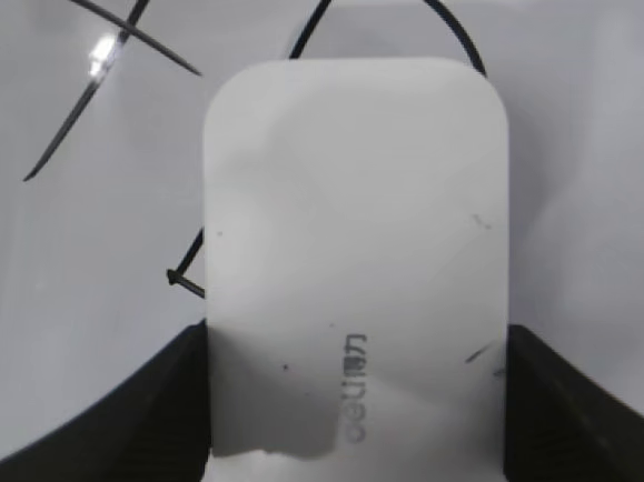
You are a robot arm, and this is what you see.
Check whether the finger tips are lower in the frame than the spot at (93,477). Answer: nope
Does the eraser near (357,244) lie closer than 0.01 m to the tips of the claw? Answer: nope
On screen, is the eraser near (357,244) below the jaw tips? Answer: nope
